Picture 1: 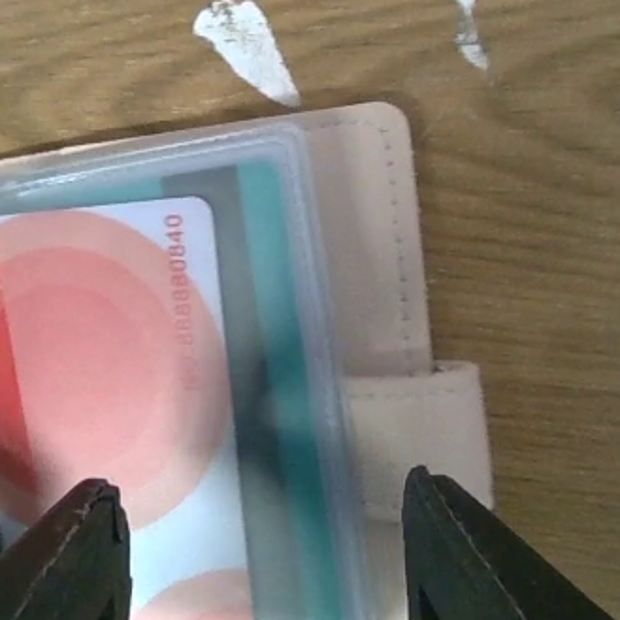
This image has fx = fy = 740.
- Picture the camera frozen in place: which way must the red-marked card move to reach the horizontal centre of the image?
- Right.
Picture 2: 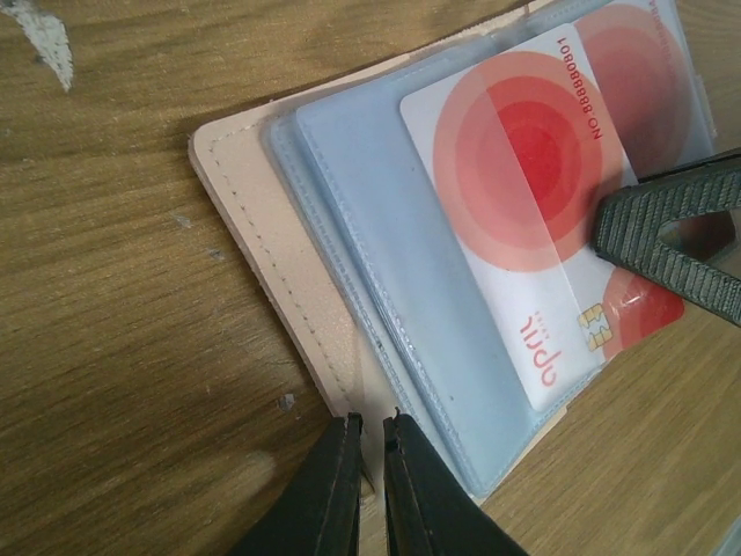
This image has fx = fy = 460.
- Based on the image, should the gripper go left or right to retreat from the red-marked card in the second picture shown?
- Left.
